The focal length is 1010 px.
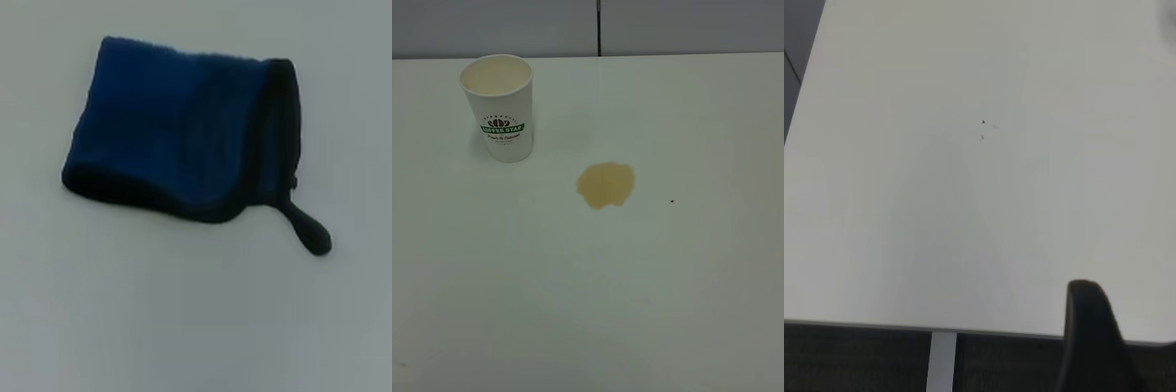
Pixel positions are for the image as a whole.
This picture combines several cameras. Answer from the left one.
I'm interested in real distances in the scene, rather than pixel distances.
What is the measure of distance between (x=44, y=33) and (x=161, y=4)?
0.254 ft

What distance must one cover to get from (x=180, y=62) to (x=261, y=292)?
0.151m

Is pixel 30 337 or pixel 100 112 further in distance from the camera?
pixel 100 112

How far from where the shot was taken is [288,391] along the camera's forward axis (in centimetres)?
53.0

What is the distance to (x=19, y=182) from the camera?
1.842 ft

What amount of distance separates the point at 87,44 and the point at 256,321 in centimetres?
19.9

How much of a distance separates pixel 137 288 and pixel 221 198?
2.77 inches

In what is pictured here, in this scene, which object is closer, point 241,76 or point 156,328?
point 156,328

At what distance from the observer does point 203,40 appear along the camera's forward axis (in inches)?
24.56

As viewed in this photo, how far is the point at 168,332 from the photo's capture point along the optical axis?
53.5cm

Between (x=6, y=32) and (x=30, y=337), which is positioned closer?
(x=30, y=337)

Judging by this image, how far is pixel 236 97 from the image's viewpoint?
59.9 cm

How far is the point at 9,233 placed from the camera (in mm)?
547

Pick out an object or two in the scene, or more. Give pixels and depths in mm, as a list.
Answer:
- blue rag (185,130): 583 mm

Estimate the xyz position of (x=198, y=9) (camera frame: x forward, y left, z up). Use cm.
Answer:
(63.5, -0.1, 11.7)

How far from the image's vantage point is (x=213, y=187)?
0.568 metres

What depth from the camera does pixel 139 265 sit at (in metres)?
0.550

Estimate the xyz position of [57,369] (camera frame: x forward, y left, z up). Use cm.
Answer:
(51.7, 7.1, -9.0)
